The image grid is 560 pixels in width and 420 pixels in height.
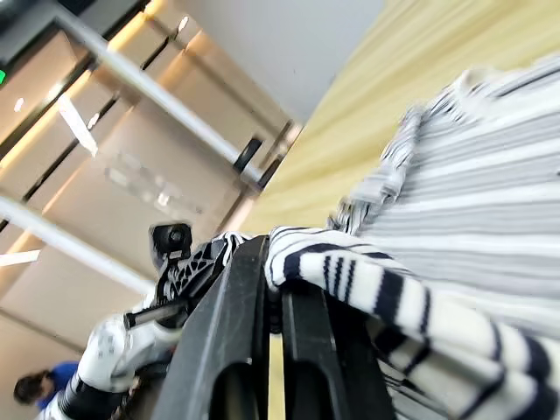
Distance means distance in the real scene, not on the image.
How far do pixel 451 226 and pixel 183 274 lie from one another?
241 millimetres

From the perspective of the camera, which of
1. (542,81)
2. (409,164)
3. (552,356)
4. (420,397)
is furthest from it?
(409,164)

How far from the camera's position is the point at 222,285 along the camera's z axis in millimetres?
68

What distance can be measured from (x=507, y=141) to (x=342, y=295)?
21.4cm

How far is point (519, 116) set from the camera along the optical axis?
0.642 feet

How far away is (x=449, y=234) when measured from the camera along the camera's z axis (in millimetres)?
190

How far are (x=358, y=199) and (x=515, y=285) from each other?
0.176 metres

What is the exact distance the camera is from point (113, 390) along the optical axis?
0.997ft

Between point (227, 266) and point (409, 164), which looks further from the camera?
point (409, 164)

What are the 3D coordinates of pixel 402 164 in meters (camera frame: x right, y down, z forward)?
(0.131, -0.064, 0.282)

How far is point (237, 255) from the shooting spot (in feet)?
0.259

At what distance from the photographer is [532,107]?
0.189 m

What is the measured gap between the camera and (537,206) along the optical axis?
0.152 m

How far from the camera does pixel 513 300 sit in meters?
0.137

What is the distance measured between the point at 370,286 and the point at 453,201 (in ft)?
0.600

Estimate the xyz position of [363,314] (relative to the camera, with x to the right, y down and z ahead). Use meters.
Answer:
(0.021, 0.023, 0.067)

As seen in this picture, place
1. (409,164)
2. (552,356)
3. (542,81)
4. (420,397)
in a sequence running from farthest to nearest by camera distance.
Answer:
(409,164), (542,81), (420,397), (552,356)

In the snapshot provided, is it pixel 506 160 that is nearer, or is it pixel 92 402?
pixel 506 160

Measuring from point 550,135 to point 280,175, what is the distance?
2.004 feet

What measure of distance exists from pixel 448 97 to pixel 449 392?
0.320m

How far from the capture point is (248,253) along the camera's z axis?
0.080m

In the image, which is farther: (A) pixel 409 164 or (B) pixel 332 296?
(A) pixel 409 164

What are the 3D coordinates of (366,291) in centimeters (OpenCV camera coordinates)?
(2.0, 1.6, 6.2)
